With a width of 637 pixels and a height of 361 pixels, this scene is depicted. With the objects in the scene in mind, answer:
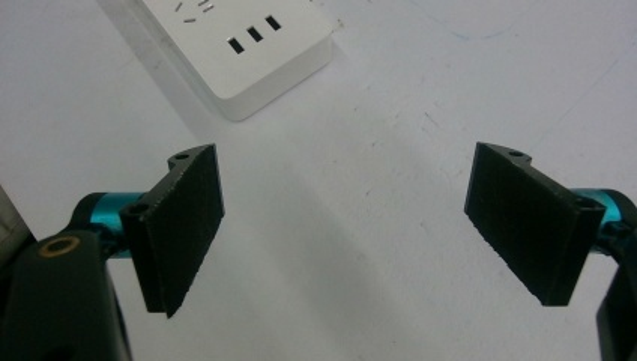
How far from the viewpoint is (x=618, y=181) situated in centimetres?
20.4

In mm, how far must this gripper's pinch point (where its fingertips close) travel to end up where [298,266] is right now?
91

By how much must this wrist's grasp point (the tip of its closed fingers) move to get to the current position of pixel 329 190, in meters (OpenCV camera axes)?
(-0.002, 0.000, 0.091)

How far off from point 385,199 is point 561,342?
0.12 m

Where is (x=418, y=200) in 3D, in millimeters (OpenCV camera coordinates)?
(62, 13, 201)

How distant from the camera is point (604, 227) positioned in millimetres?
75

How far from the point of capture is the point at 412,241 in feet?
0.63

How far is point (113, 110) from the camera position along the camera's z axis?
219 mm

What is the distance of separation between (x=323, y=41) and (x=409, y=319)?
172mm

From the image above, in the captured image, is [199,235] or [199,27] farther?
[199,27]

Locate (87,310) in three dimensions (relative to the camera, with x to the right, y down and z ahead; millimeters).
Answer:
(-36, 20, 50)

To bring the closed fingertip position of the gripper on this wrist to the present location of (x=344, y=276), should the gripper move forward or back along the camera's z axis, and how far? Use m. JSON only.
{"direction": "forward", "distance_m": 0.075}

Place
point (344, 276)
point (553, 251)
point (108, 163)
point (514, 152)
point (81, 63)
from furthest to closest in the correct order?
point (81, 63)
point (108, 163)
point (344, 276)
point (514, 152)
point (553, 251)

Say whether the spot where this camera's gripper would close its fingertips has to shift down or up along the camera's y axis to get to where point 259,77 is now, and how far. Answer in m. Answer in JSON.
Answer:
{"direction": "up", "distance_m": 0.067}

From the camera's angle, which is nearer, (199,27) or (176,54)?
(199,27)

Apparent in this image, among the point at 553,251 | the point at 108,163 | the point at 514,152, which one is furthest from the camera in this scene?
the point at 108,163

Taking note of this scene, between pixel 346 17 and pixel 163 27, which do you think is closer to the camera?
pixel 163 27

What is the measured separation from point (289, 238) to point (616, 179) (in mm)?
208

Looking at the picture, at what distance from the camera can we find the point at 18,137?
0.21m

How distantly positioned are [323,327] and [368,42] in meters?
0.19

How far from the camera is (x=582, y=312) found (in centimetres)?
18.1

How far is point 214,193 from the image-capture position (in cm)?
11.1

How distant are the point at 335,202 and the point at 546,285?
5.12 inches

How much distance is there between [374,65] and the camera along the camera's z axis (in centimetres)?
22.9

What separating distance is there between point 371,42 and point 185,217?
0.651 ft

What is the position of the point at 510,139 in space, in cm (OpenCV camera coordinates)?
(12.6, -2.7, 21.3)

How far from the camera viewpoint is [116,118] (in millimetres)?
217
